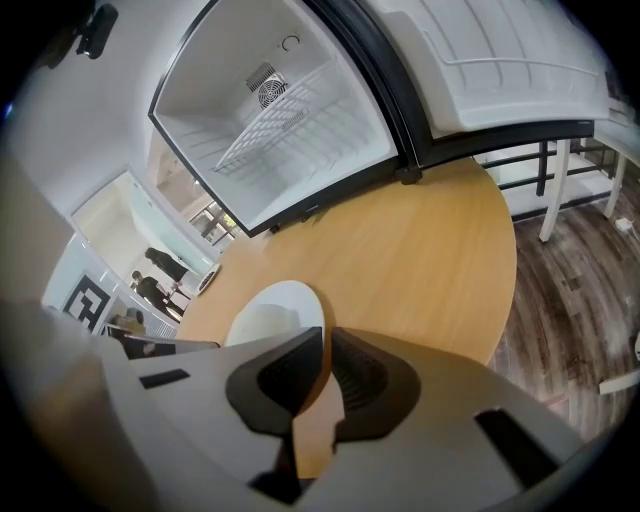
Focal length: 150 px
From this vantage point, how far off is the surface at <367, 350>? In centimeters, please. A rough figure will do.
7

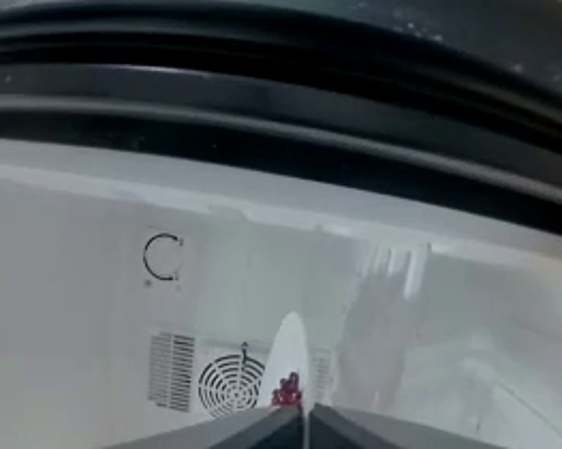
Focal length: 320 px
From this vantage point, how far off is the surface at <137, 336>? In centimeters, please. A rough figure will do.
31

